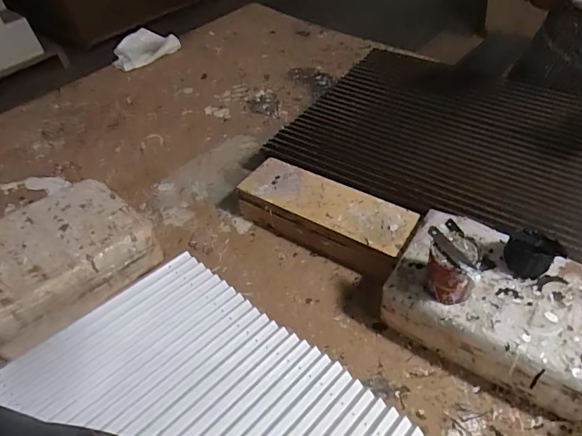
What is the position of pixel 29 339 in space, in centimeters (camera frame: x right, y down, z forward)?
(-34.8, 16.3, 59.6)

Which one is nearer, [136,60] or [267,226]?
[267,226]

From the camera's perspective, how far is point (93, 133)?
3.002 ft

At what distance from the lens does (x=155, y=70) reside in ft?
3.180

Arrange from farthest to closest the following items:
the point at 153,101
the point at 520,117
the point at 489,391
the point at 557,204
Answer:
the point at 153,101 > the point at 520,117 > the point at 557,204 > the point at 489,391

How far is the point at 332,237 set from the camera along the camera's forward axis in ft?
2.230

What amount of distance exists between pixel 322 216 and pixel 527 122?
433 mm

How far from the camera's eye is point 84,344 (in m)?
0.525

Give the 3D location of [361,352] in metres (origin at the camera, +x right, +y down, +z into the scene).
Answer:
(0.102, 0.195, 0.599)

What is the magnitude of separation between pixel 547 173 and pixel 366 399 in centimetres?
50.8

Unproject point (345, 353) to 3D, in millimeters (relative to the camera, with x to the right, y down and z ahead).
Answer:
(80, 196, 601)

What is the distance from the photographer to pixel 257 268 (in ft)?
2.323

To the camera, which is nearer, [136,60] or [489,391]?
[489,391]

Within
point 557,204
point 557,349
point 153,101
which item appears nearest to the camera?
point 557,349

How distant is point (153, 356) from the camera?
51.8 cm

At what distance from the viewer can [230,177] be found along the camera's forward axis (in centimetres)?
83.6

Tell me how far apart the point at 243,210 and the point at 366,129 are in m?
0.284

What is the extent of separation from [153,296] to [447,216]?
438 mm

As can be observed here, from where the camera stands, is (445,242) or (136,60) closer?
(445,242)

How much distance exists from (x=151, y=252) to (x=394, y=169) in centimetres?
43.0

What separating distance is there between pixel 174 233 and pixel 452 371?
19.81 inches

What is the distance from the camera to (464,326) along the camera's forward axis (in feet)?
1.680

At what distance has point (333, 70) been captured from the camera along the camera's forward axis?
0.945 metres
